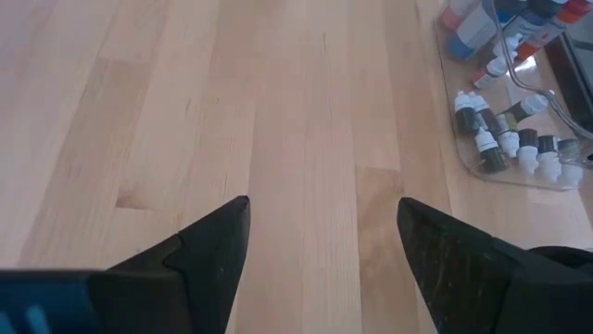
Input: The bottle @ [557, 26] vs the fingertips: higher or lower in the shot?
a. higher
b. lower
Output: a
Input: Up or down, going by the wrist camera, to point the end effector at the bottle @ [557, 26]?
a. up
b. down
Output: a
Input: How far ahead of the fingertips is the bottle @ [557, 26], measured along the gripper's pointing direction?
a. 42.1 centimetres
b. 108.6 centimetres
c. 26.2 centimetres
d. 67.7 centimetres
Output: c
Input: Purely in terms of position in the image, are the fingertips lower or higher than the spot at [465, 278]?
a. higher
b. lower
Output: a
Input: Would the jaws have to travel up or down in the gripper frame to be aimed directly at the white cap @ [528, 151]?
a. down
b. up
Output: a
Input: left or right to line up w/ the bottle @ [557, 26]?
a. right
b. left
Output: a
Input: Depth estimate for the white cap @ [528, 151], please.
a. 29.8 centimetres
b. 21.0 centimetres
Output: a
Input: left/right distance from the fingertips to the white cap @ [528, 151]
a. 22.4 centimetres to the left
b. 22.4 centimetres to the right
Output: b
